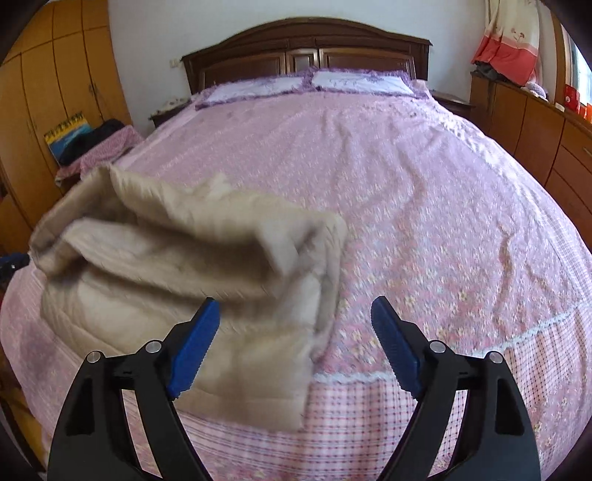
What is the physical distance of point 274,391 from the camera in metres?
0.143

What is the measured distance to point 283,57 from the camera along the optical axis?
1338 millimetres

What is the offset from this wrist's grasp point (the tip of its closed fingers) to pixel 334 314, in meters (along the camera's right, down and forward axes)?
(0.035, 0.031, 0.078)

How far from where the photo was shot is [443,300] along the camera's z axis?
0.203 metres

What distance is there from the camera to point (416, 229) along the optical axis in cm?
27.9

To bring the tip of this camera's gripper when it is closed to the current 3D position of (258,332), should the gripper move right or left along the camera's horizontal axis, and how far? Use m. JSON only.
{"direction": "left", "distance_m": 0.033}

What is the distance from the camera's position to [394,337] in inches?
3.22

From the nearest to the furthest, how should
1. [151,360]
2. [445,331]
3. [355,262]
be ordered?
[151,360] < [445,331] < [355,262]

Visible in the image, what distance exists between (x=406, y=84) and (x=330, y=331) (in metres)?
1.738

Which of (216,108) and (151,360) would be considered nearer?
(151,360)

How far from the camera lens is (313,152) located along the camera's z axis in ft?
1.590

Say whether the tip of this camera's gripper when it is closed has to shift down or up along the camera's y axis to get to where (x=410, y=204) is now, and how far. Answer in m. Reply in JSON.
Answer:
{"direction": "up", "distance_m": 0.095}

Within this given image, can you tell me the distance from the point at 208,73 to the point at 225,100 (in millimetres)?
646

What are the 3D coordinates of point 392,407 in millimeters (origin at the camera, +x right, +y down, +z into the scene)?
(79, 134, 139)

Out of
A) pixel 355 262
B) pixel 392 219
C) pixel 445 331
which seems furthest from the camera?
pixel 392 219

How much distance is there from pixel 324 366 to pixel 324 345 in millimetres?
19

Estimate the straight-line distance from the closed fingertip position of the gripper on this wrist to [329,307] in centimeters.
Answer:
8.5

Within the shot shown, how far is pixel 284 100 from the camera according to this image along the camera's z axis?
3.312 feet

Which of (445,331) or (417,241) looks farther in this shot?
(417,241)

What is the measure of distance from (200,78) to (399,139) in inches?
71.39

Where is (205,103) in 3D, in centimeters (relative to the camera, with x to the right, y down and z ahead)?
(-58.2, -89.7, 118.5)

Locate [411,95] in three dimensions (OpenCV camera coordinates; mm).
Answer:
(720, -922, 1080)

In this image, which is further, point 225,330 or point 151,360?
point 225,330

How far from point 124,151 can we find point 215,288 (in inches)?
72.41

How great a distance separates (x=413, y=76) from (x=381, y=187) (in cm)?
175.6

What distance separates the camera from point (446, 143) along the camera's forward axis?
0.525 metres

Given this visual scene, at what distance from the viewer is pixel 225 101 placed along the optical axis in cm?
117.8
